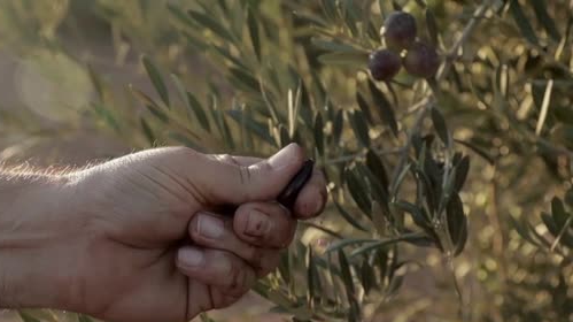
**distance from camera to the black olive at (295, 185) in mm? Answer in JSON.**
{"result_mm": 658}

**Please report the distance between the lens and the olive cluster. Measure in mm. Answer in JSON.**
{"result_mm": 646}

**From where this photo was taken, how far away is point (496, 130) in mm? Answer in JSON.**
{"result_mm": 804}

**Please estimate how far the olive cluster at (396, 47) lies from the black olive at (295, 185). Measure in mm. Answer in JSON.**
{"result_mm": 77}

**Find the depth of point (85, 224). Measure in mm. Answer in JSON.**
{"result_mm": 706}

**Judging from the image, how far is point (302, 168) from point (496, 130) in mm? Answer in JSON.**
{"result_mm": 188}

**how far apart point (85, 224) and point (78, 197)
Measure in mm. Answer in JSON.**
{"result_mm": 14}

**Judge whether point (78, 197) lies more than 900mm away from the camera. Answer in JSON.**
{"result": false}

